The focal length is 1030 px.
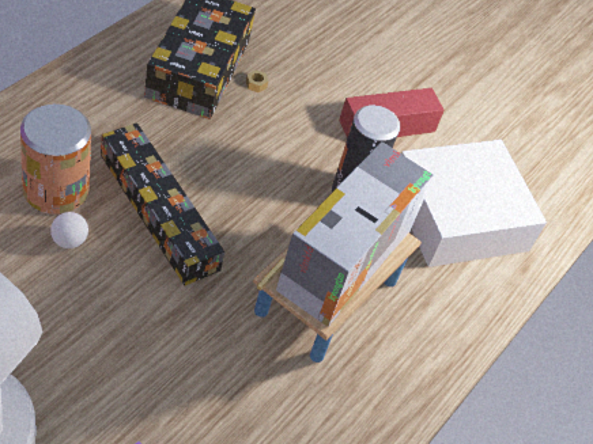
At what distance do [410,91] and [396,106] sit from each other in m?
0.036

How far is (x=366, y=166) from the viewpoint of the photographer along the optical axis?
3.446ft

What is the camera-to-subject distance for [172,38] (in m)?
1.274

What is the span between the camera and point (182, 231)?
3.683 ft

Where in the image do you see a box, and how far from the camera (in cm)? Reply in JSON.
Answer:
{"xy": [473, 204], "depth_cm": 119.6}

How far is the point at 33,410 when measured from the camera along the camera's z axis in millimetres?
975

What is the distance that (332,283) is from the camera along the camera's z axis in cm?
99.1

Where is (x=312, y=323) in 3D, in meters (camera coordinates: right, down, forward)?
(0.016, 0.103, 1.042)

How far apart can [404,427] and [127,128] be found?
1.524 feet

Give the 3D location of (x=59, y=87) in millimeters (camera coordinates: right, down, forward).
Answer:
(-296, -168, 1272)

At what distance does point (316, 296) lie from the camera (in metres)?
1.022

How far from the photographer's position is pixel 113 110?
1.265 m

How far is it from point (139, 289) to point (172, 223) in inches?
3.16

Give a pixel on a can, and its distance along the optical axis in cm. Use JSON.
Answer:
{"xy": [55, 158], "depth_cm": 107.4}

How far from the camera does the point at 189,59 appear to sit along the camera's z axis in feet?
4.126
